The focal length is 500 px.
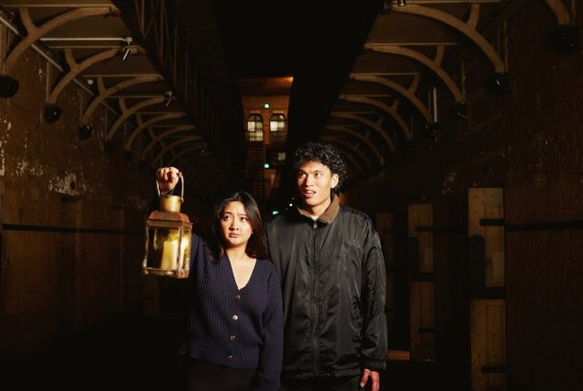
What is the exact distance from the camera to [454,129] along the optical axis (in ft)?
21.4

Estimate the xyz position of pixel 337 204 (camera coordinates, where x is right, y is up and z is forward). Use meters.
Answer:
(0.25, -0.05, 2.77)

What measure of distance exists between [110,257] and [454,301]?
6.11 metres

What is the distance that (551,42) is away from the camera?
3.98 meters

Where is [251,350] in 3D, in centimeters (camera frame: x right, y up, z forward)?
(-19, -74, 237)

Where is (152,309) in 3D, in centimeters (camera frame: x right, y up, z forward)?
(-277, -227, 976)

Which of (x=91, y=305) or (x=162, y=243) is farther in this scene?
(x=91, y=305)

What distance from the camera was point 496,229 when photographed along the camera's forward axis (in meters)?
5.02

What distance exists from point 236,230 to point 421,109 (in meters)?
5.16

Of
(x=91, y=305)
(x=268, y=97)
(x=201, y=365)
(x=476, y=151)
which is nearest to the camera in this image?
(x=201, y=365)

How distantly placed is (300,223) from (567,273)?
8.20ft

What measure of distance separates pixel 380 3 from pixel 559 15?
151cm

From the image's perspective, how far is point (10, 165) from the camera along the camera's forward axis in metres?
5.32

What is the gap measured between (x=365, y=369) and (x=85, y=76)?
5747mm

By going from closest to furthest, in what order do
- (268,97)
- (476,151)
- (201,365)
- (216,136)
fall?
(201,365)
(476,151)
(216,136)
(268,97)

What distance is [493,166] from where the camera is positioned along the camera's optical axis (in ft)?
17.6

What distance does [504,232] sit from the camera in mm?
5025

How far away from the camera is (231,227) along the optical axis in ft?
7.99

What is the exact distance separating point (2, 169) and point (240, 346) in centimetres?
407

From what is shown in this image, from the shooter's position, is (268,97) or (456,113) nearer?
(456,113)

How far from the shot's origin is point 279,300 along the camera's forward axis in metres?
2.46

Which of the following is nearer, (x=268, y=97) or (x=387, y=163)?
(x=387, y=163)

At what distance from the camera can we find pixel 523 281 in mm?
4725
